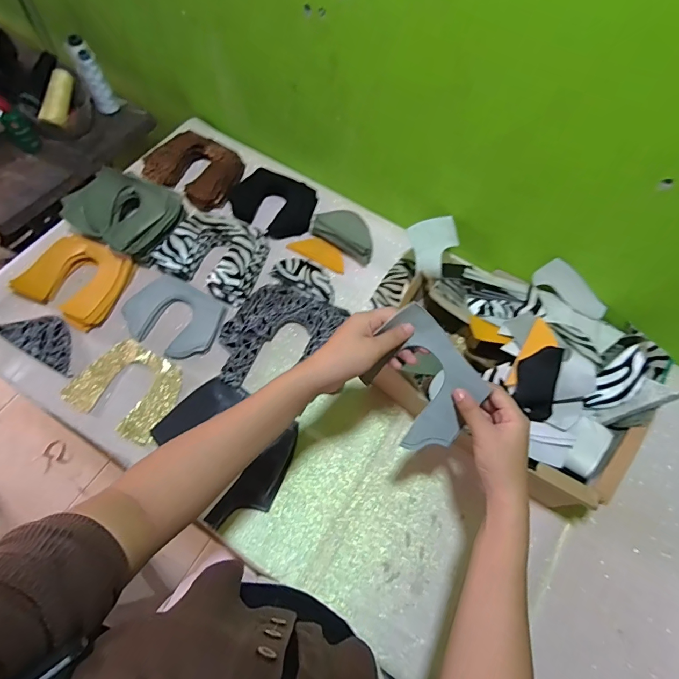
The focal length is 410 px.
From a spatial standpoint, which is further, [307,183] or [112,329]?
[307,183]

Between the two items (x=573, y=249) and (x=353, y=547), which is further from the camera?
(x=573, y=249)

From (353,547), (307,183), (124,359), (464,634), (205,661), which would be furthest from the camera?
(307,183)

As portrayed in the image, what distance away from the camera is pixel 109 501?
31.0cm

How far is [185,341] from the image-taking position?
639 mm

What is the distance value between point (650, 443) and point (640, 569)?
184 mm

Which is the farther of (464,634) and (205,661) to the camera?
(464,634)

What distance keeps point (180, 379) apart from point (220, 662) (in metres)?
0.441

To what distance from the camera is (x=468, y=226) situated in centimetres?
69.5

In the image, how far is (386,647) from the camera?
489 millimetres

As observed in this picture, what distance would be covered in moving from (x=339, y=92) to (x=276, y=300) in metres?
0.333

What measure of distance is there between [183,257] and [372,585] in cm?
55.9

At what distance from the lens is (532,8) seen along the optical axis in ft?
1.468

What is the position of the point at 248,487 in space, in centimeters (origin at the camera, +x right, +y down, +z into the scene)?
(-12.4, 20.2, 55.5)

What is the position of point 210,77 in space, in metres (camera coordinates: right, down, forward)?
(-0.237, -0.483, 0.748)

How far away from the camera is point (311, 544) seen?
537 millimetres

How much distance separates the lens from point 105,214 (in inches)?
26.96

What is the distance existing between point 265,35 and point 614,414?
2.406 ft

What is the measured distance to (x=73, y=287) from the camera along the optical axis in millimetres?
684

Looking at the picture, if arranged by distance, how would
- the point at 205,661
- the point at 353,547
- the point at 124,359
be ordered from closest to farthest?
the point at 205,661 → the point at 353,547 → the point at 124,359

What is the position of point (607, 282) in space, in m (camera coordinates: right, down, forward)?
(0.420, -0.090, 0.638)

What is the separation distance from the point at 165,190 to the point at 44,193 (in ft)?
0.839

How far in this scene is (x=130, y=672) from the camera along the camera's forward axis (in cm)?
20.7
